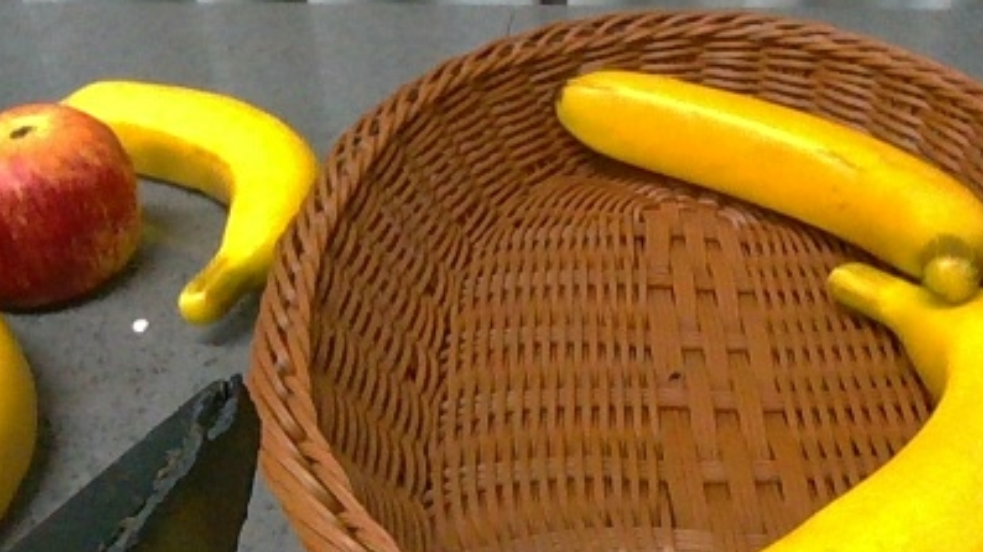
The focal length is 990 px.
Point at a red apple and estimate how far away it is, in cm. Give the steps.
Location: (35, 186)
Endpoints: (5, 110), (68, 300)
Size in the image = √((68 - 5)² + (300 - 110)²) = 200 px
Actual size ≈ 7.4 cm
Distance from the camera = focal length × actual size / size in the image = 990 × 7.4 / 200 = 36.6 cm
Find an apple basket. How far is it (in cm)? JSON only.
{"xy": [558, 375], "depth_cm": 32.0}
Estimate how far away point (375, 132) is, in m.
0.356
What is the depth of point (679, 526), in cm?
26.7
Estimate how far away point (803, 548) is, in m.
0.217
